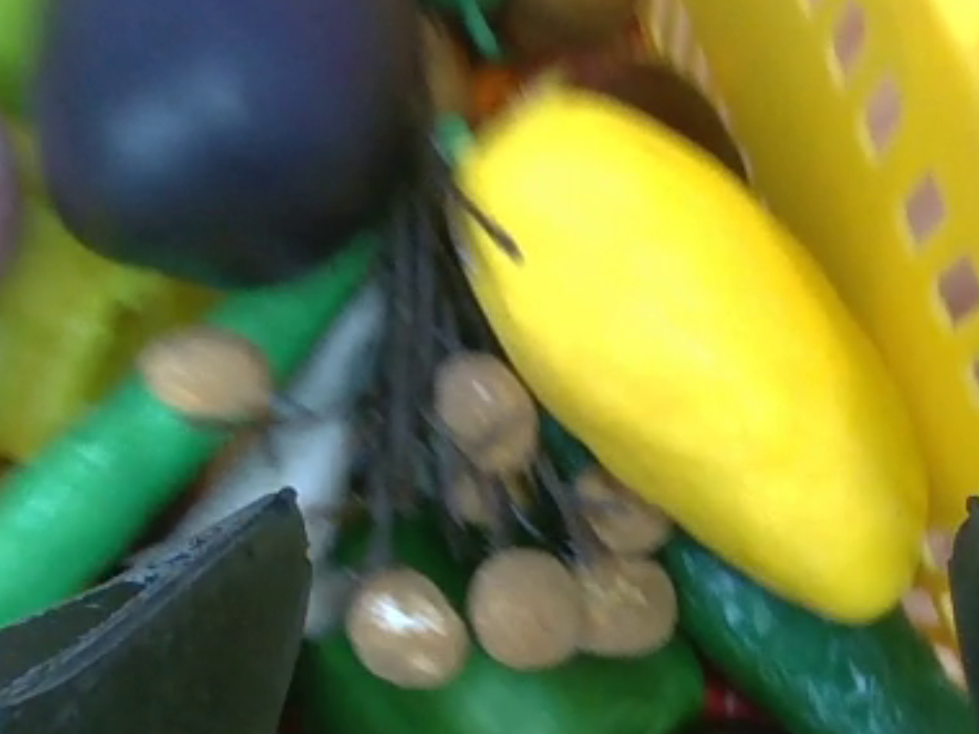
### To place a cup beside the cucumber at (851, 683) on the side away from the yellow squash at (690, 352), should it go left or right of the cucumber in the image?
right

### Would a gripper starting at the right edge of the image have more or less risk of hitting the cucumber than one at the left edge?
more

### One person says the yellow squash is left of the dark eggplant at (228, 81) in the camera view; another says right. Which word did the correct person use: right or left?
right

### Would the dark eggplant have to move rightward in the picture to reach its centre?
yes

